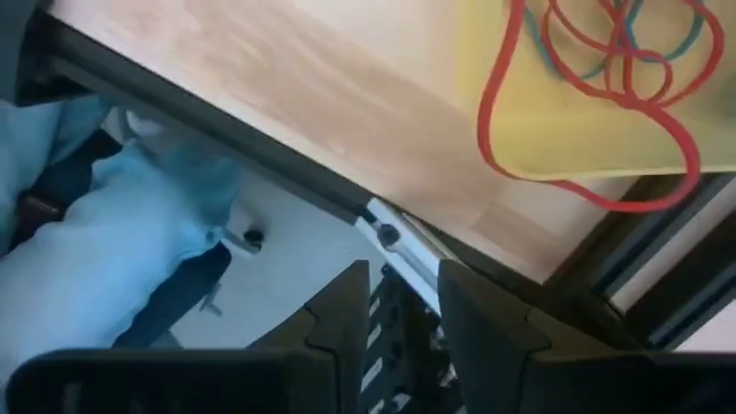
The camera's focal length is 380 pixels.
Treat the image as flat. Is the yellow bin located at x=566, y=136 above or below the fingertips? above
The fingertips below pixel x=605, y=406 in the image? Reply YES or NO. NO
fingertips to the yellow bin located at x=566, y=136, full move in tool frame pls right: 3.2 in / up: 1.0 in / forward: 3.2 in
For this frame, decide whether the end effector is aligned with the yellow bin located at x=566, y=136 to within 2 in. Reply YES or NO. NO
